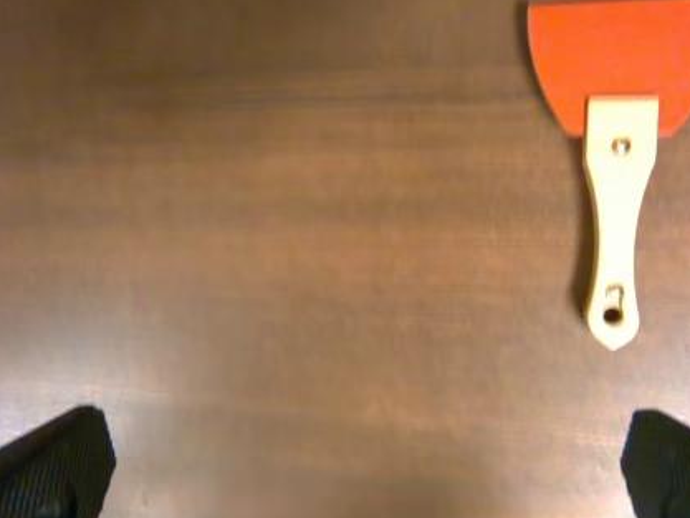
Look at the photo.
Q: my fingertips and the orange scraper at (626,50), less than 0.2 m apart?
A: no
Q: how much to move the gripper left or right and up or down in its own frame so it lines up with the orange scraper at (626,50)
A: right 0.137 m, then up 0.044 m
